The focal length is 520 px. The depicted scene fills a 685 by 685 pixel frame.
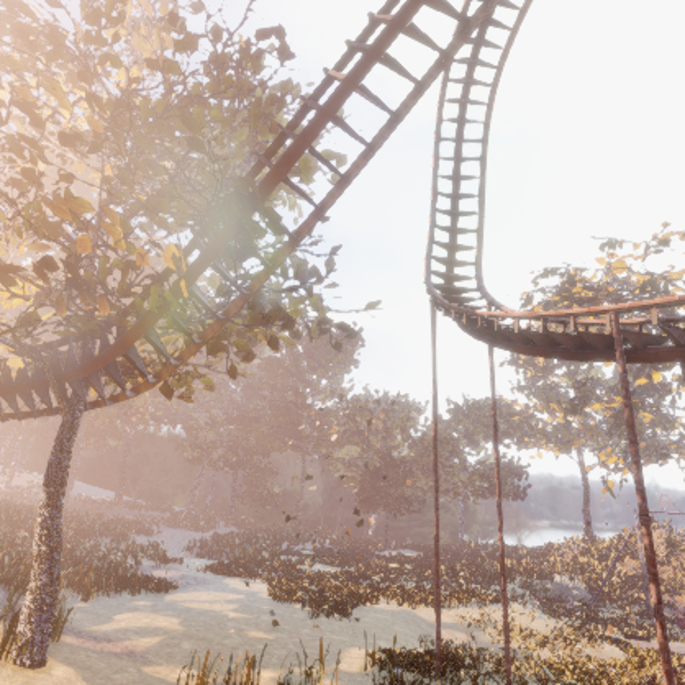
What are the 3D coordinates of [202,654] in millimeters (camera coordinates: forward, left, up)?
(17364, 4371, -9531)

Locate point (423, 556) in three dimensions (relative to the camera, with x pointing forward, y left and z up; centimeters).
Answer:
(5013, -724, -1892)

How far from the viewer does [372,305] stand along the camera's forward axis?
791 inches

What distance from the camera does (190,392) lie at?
22.0m

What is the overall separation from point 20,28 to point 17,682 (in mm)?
15044

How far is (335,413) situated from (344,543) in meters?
15.5

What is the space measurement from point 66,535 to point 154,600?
18.1 meters

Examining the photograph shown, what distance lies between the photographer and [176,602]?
79.3 ft

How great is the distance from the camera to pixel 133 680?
47.3 ft

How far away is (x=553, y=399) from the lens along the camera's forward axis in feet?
208

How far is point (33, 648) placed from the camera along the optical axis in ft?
44.4

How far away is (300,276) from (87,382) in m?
7.14

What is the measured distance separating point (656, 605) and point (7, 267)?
14372mm

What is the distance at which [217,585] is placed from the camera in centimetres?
2882

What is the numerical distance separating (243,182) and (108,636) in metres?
15.7

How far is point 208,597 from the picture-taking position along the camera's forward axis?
2573cm

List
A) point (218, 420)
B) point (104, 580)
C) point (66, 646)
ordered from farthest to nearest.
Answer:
point (218, 420) → point (104, 580) → point (66, 646)

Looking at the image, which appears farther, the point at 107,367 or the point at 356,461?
the point at 356,461

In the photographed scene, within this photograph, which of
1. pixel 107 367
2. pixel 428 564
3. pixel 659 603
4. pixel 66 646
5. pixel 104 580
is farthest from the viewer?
pixel 428 564

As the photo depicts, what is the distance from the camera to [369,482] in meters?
57.2

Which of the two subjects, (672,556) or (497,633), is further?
(672,556)

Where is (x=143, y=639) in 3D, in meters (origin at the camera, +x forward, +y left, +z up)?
(18.10, 6.50, -9.52)

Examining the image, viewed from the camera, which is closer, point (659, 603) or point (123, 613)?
point (659, 603)
